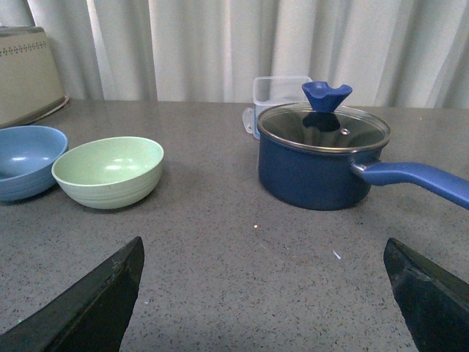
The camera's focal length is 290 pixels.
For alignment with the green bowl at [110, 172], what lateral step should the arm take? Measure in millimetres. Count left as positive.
+194
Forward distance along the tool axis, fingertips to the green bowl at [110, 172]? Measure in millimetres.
302
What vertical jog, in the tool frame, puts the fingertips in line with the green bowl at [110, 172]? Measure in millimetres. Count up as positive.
-137
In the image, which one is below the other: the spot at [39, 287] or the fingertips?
the spot at [39, 287]
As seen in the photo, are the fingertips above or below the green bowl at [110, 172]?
below
